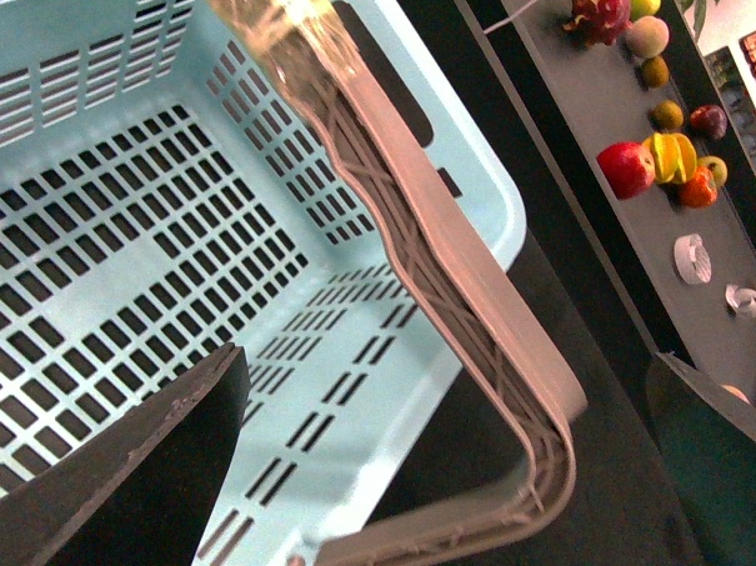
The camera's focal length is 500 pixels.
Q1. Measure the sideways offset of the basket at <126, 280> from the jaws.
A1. 8.1 inches to the left

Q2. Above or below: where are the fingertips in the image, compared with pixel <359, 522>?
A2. above

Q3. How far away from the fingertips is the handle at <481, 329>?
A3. 1.1 inches

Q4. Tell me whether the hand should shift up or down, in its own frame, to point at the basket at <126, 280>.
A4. down

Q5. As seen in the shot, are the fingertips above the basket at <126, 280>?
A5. no

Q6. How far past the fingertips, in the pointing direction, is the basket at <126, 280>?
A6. 8.8 inches

